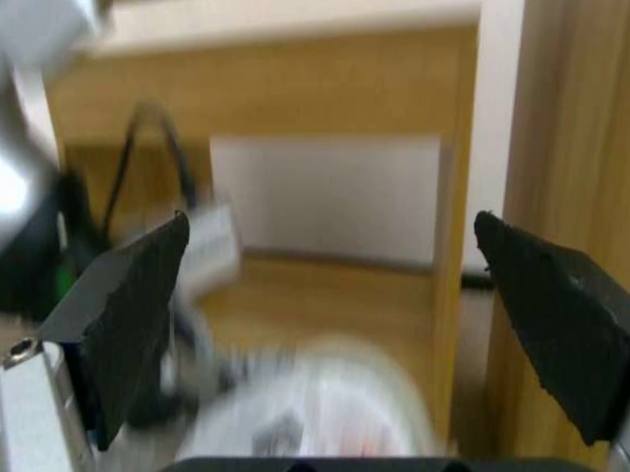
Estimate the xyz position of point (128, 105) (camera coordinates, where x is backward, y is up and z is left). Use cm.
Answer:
(-46.2, 13.2, 25.1)

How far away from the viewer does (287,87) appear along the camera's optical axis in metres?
0.391

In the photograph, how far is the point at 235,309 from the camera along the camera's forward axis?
2.525 feet

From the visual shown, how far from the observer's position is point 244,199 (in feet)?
3.307

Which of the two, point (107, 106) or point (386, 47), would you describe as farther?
point (107, 106)

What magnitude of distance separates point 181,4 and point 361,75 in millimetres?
772

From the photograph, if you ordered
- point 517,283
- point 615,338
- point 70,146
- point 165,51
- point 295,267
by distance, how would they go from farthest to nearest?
1. point 295,267
2. point 70,146
3. point 165,51
4. point 517,283
5. point 615,338

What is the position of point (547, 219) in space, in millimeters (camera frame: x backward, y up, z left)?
(-370, 13, -243)

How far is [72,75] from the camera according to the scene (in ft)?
1.570

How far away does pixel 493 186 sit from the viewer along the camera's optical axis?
879 mm

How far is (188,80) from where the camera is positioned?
0.425 meters

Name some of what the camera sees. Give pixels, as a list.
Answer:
- blurred white bag (319,402)

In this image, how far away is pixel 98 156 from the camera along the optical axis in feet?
1.812

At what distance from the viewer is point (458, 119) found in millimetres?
350

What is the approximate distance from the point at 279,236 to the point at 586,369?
951mm

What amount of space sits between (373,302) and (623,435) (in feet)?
2.320

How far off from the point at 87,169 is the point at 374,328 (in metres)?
0.553

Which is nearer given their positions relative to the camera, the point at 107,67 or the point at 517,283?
the point at 517,283
